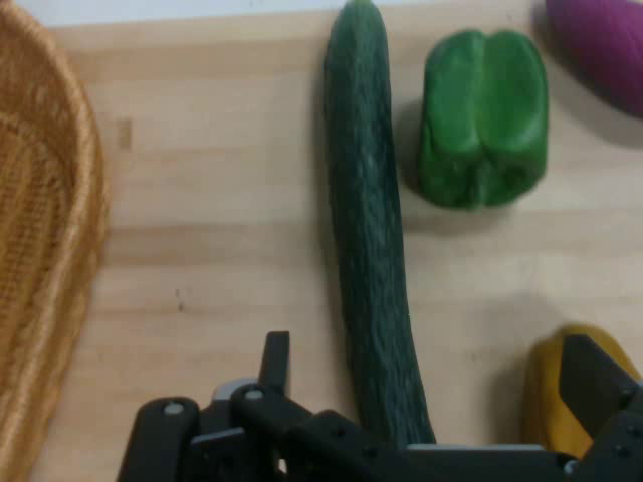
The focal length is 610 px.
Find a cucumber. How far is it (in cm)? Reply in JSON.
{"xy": [363, 176], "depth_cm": 30.1}
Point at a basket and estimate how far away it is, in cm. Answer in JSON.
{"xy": [52, 185], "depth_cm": 35.1}
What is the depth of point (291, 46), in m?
0.365
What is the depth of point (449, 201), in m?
0.319
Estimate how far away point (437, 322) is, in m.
0.316
